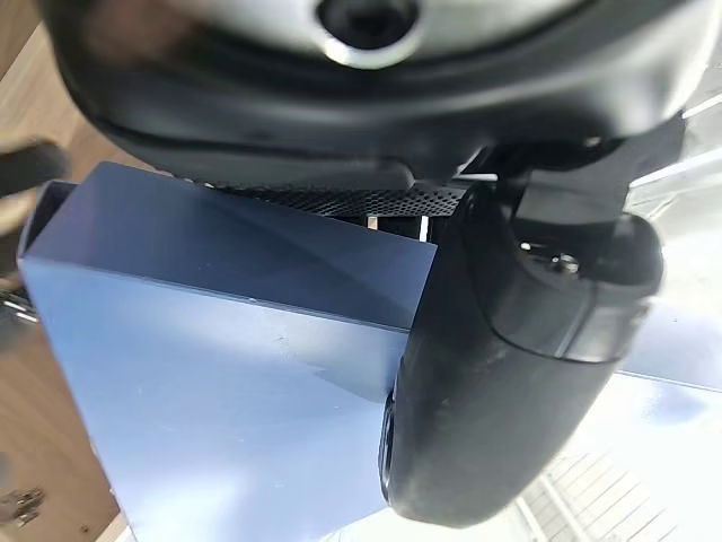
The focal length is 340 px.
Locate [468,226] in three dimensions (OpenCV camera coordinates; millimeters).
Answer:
(18, -12, 68)

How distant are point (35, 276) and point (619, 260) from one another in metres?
0.122

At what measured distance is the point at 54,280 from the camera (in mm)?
79

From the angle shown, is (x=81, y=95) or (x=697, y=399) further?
(x=697, y=399)

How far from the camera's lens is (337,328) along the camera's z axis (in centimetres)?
8.4

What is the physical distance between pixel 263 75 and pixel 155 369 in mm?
88

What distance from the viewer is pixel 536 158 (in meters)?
0.057

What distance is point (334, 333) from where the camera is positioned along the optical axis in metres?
0.085

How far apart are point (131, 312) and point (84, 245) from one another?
0.019 meters

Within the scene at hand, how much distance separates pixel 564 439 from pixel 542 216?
0.054 metres

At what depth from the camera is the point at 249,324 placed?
0.083 meters

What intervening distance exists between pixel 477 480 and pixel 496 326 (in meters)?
0.051

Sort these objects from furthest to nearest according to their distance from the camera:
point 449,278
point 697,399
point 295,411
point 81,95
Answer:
point 697,399 → point 295,411 → point 449,278 → point 81,95

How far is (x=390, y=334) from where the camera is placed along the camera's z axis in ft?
0.290

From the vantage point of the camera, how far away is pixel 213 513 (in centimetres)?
16.7

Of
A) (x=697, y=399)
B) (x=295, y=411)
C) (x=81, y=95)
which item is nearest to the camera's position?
(x=81, y=95)

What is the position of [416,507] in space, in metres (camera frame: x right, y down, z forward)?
(0.012, 0.067, 0.103)

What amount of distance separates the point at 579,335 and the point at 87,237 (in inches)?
4.28

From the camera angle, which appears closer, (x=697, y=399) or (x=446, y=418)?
(x=446, y=418)

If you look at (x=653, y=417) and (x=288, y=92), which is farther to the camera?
(x=653, y=417)

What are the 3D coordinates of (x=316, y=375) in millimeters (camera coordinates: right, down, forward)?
(-17, 25, 96)

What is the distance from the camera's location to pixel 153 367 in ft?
0.319

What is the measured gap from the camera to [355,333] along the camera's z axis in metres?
0.086
